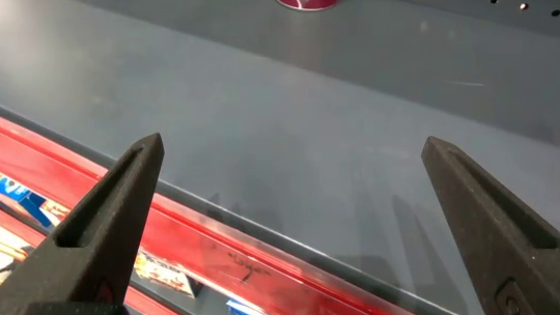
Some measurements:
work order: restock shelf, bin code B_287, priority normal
Q: how far between the spot at (x=65, y=13) and the spot at (x=491, y=53)
In mm, please. No need to be exact. Number only.
A: 378
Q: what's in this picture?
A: a mostly empty dark grey shelf with a red strip along its front edge, the base of a red object at the top, some colourful packages below, and two dark gripper fingers at the sides.
Q: How far is the spot at (x=206, y=195) away from the spot at (x=466, y=137), in mm? No need to be exact. Number only.
A: 170
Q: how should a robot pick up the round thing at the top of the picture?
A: move in closer until more of it is in view, then grip it gently by its sides.
Q: Between the spot at (x=284, y=217) and the shelf board at (x=283, y=125), how far is it, in mm? No need to be exact. Number only.
A: 67
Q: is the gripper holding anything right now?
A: no, its jaws are open and there's nothing between them.
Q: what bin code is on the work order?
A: B_287
Q: Need depth of the shelf board at (x=283, y=125) from the camera. In mm, please. No need to be exact. Number only.
A: 227
